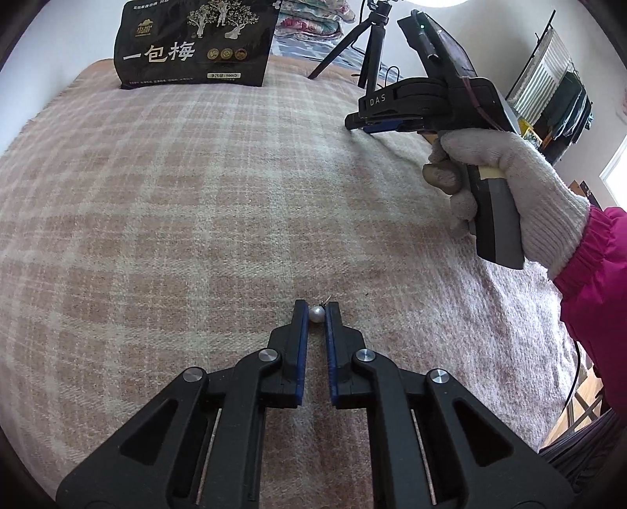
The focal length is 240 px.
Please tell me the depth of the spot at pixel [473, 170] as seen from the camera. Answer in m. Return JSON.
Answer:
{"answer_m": 0.139}
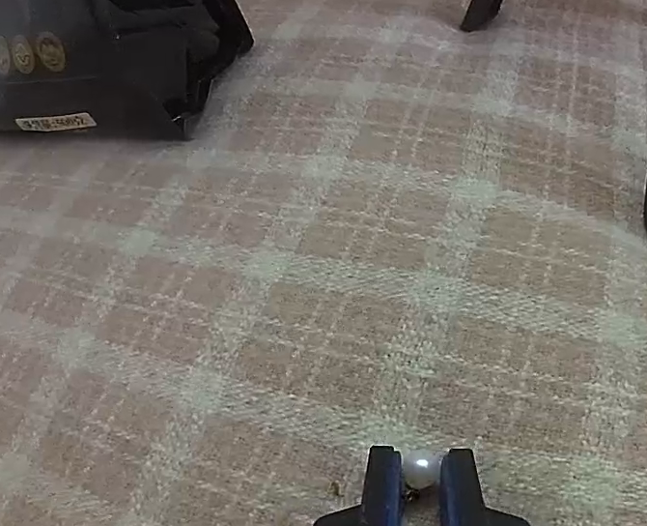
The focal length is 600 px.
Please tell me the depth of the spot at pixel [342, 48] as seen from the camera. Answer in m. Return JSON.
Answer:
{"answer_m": 0.233}
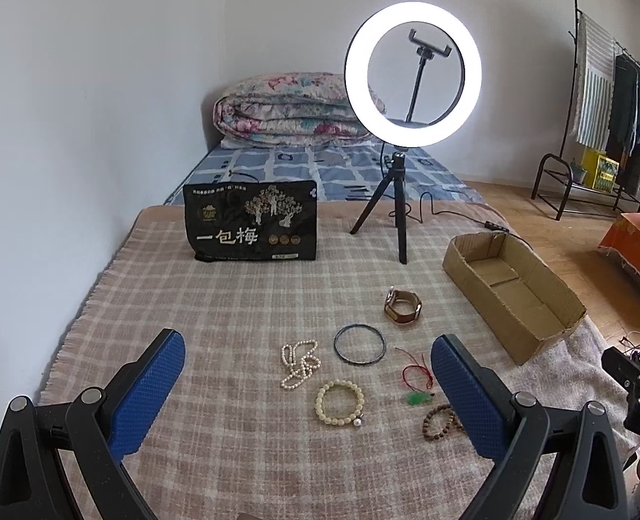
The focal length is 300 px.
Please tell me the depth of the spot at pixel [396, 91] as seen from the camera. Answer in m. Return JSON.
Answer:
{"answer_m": 1.563}
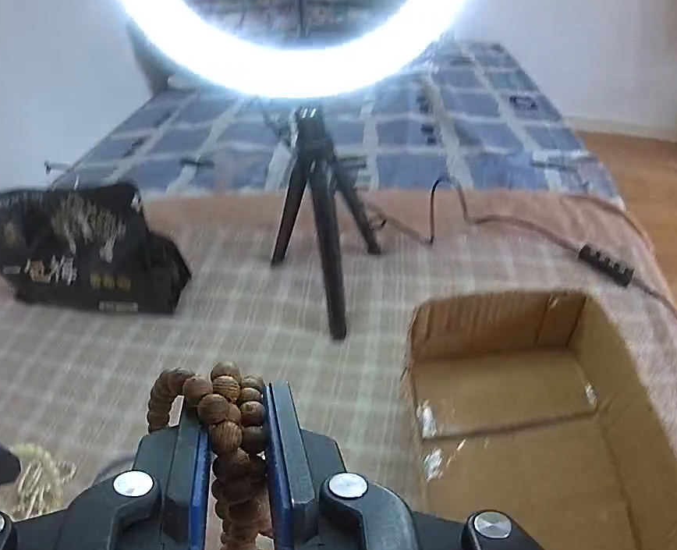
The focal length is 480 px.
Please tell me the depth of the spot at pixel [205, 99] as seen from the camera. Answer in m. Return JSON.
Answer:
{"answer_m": 1.085}
